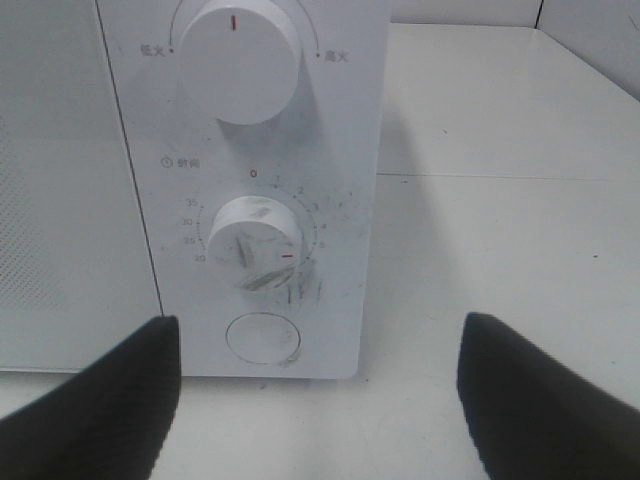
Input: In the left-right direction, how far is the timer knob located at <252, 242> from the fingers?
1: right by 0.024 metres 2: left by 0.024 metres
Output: 2
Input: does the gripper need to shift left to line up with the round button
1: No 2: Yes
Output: 2
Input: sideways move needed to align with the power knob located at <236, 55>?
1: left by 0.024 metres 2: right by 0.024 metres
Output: 1
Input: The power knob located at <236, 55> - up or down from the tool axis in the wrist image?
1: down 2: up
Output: 2
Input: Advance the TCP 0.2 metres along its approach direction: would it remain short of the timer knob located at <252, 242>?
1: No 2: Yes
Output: 1
